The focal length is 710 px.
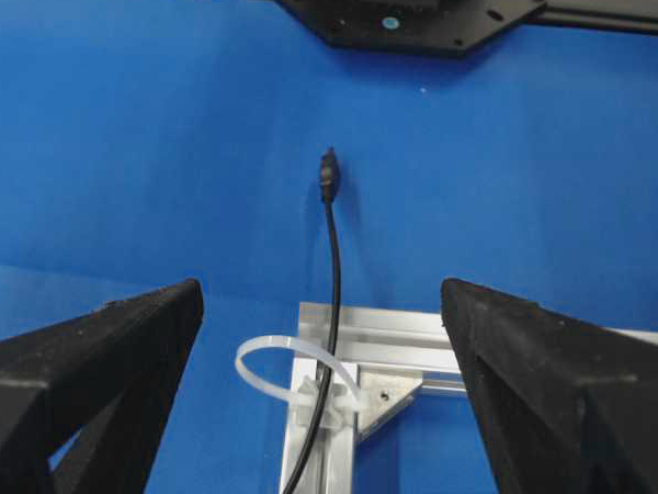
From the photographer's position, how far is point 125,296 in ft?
1.125

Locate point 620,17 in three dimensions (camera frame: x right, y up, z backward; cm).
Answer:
(19.0, 15.0, -46.7)

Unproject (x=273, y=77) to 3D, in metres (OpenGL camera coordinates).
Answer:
(-0.033, 0.101, -0.428)

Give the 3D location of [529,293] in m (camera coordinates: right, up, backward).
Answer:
(0.098, -0.023, -0.350)

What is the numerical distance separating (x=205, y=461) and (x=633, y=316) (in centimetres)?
21.2

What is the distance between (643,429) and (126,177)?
0.341 meters

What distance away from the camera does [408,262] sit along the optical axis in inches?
14.08

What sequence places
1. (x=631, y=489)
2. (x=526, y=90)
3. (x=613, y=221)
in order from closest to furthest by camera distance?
(x=631, y=489)
(x=613, y=221)
(x=526, y=90)

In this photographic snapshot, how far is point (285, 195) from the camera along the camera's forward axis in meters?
0.379

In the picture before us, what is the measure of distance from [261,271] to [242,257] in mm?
13

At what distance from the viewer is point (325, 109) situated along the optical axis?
0.415m

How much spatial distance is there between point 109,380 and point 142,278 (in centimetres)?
25.2

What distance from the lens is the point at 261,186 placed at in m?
0.383

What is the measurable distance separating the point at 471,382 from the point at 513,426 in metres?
0.015

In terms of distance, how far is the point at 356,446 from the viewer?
0.288m

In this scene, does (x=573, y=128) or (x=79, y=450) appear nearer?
(x=79, y=450)

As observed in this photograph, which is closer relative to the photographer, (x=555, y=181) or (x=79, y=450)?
(x=79, y=450)

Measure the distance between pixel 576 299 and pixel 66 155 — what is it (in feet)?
0.913

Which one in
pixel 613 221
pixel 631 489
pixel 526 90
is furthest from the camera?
pixel 526 90

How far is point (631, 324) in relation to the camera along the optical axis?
13.46 inches

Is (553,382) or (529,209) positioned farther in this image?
(529,209)

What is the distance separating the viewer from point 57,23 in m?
0.449

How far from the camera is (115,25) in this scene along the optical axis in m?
0.449
